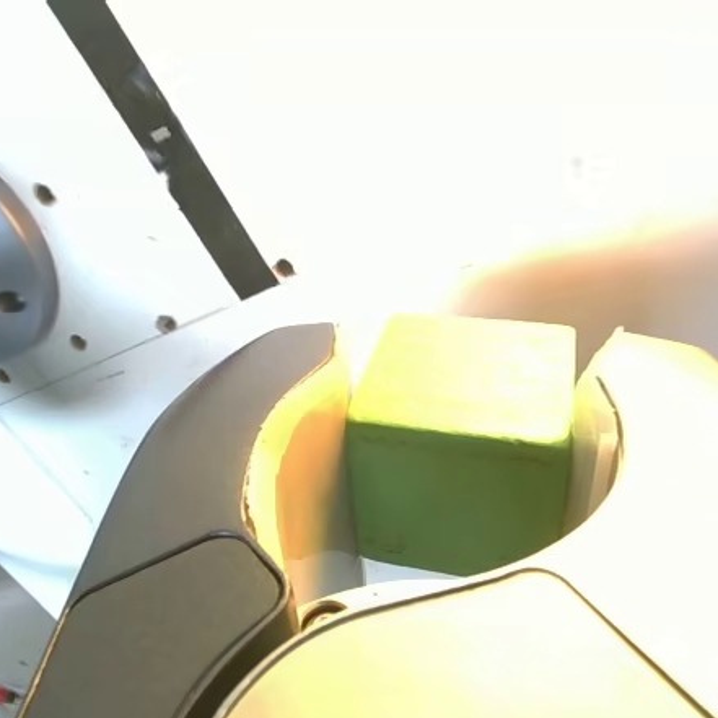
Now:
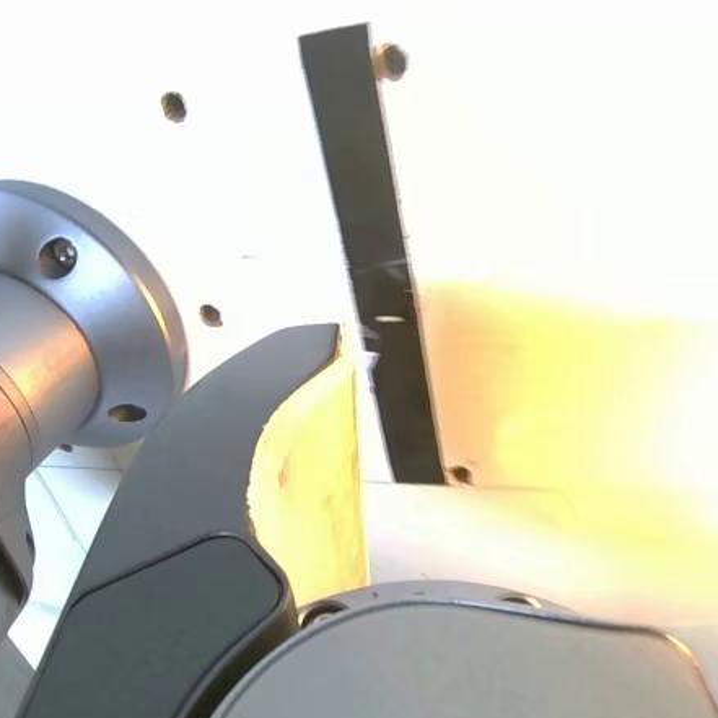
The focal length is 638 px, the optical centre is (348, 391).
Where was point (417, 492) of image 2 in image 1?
[263, 304]
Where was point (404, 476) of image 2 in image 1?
[245, 291]
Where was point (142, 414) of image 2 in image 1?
[22, 304]
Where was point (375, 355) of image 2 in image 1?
[167, 176]
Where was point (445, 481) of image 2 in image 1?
[276, 280]
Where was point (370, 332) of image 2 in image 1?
[154, 155]
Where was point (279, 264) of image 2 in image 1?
[65, 120]
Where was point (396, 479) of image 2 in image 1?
[241, 297]
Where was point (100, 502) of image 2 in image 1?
[49, 427]
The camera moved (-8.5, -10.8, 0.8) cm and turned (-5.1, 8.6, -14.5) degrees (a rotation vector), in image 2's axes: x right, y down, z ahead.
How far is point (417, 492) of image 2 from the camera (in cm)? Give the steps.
Same point in image 1: (263, 304)
Lens distortion: small
Corrected for the turn = (263, 304) rotated by (5.1, -8.6, 14.5) degrees = (195, 210)
Parallax in y = 210 − 492 = -282 px
Pixels from centre = 210 − 391 = -181 px
Depth = (focal length × move down − pixels from centre × move ahead) ÷ parallax = (638 × (-10.8) − (-181) × 0.8) ÷ (-282) = (-6890.4 − (-144.8)) ÷ (-282) = -6745.6 ÷ (-282) = 23.9 cm
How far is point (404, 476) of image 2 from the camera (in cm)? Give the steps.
Same point in image 1: (245, 291)
Lens distortion: small
Corrected for the turn = (245, 291) rotated by (5.1, -8.6, 14.5) degrees = (179, 191)
Parallax in y = 191 − 476 = -285 px
Pixels from centre = 191 − 391 = -200 px
Depth = (focal length × move down − pixels from centre × move ahead) ÷ parallax = (638 × (-10.8) − (-200) × 0.8) ÷ (-285) = (-6890.4 − (-160)) ÷ (-285) = -6730.4 ÷ (-285) = 23.6 cm
